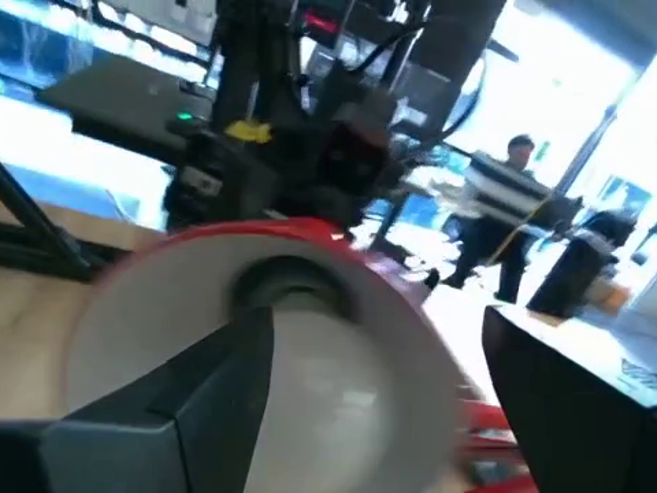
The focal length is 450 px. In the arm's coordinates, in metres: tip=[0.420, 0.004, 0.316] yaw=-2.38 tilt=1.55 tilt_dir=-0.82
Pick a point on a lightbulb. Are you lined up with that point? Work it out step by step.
Lightbulb: pixel (333, 377)
Where the gripper would land if it went straight down: (298, 474)
Offset right in the image ≈ 0.001 m
Offset up in the image ≈ 0.018 m
Image right, in the arm's axes = (cos(yaw), sin(yaw)) = (cos(-2.38), sin(-2.38)) = (-0.724, -0.690)
Image up, in the arm's axes = (-sin(yaw), cos(yaw)) = (0.690, -0.724)
Move = offset right × image right + offset up × image up = 0.001 × (-0.724, -0.690) + 0.018 × (0.690, -0.724) = (0.012, -0.014) m
Target = tip + move = (0.420, 0.004) + (0.012, -0.014) = (0.432, -0.010) m
Distance to move = √(0.012² + (-0.014)²) = 0.018 m
Lined up (within 0.02 m)? 0.018 < 0.02, so yes
